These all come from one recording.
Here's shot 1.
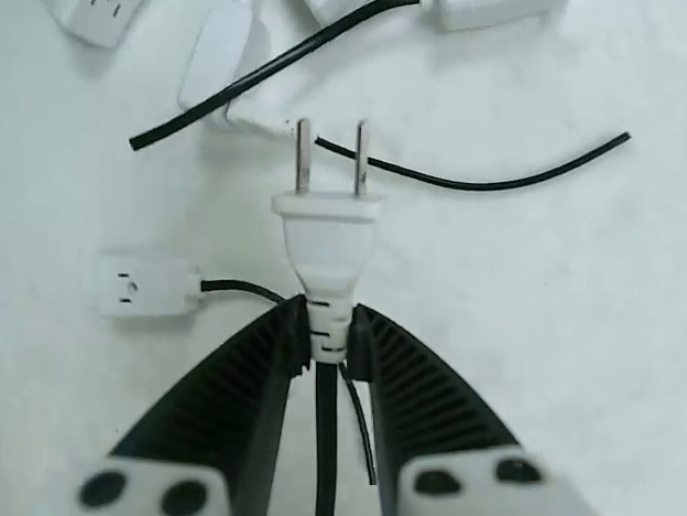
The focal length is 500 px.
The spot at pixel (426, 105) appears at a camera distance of 21.1 cm.
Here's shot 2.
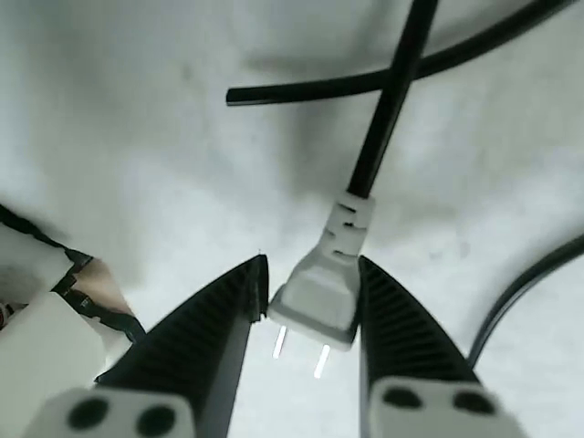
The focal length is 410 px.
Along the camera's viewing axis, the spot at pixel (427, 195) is 11.7 cm out.
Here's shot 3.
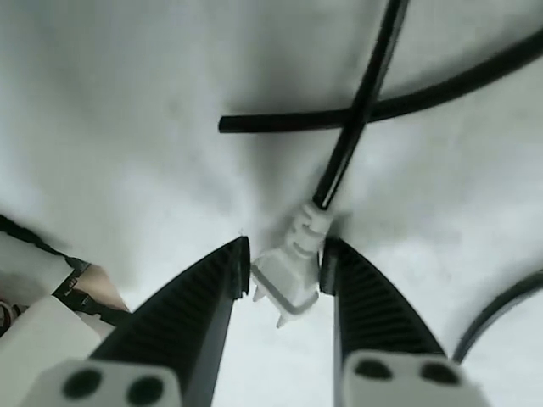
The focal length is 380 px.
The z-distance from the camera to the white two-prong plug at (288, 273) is 12.4 cm.
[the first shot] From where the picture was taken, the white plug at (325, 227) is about 11.9 cm away.
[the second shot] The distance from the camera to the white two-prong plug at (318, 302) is 11.1 cm.
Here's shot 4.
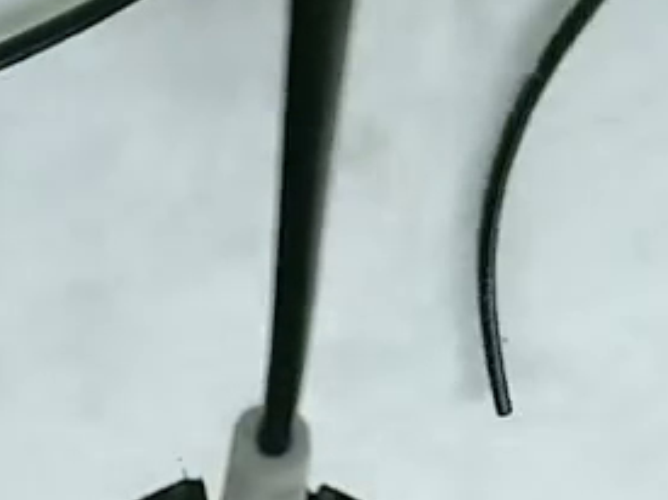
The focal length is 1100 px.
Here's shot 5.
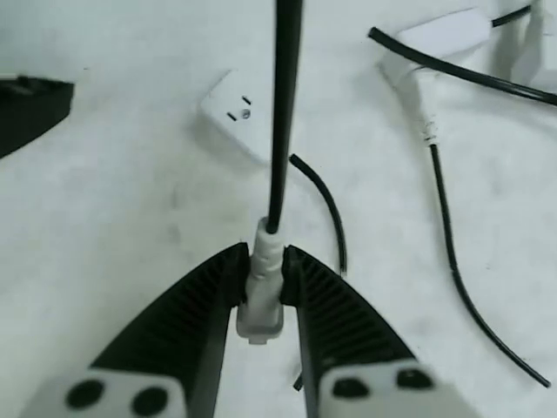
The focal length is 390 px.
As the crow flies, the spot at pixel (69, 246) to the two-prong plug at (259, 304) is 15.3 cm.
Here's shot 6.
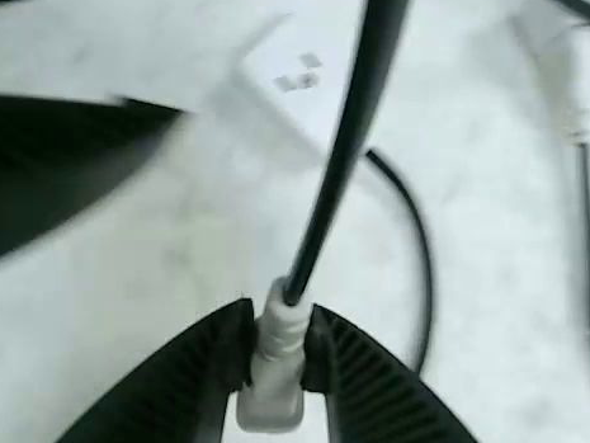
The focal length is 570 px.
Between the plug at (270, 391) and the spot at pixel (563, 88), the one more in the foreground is the plug at (270, 391).
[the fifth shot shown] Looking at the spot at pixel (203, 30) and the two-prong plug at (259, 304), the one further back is the spot at pixel (203, 30).
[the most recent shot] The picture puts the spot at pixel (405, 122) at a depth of 22.8 cm.
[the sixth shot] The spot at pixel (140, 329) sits 21.5 cm from the camera.
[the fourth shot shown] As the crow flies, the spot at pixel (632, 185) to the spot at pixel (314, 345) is 6.3 cm.
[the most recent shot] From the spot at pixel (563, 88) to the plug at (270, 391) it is 15.6 cm.
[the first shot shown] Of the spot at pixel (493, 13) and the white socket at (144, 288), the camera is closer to the spot at pixel (493, 13).
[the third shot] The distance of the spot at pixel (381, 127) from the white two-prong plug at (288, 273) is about 5.4 cm.
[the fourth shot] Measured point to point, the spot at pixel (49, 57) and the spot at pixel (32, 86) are 0.6 cm apart.
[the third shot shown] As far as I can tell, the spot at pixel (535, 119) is 8.9 cm from the camera.
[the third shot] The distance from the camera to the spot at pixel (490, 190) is 10.1 cm.
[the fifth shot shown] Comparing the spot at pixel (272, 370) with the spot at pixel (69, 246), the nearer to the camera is the spot at pixel (272, 370).
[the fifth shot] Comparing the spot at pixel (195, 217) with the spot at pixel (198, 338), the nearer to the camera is the spot at pixel (198, 338).
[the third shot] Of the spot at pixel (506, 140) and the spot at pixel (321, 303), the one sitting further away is the spot at pixel (321, 303).
